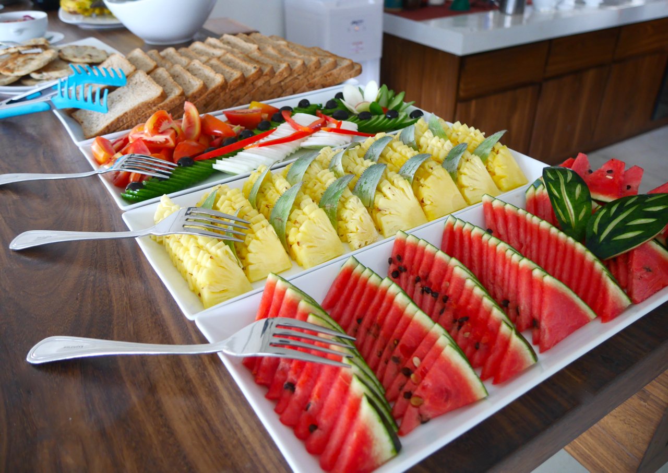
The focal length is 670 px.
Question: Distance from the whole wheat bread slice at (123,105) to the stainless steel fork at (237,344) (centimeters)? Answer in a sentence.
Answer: In the real scene, the stainless steel fork at (237,344) and the whole wheat bread slice at (123,105) are separated by 47.2 centimeters, point to point.

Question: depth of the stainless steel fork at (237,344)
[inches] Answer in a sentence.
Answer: The stainless steel fork at (237,344) appears at a camera distance of 17.2 inches.

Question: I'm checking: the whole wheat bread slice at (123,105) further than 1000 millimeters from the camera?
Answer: Nope

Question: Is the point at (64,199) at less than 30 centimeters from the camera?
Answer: Nope

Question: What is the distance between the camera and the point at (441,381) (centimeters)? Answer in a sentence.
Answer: Along the camera's viewing axis, the point at (441,381) is 41.7 centimeters out.

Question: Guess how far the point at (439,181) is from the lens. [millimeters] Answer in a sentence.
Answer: The point at (439,181) lies at roughly 612 millimeters from the camera.

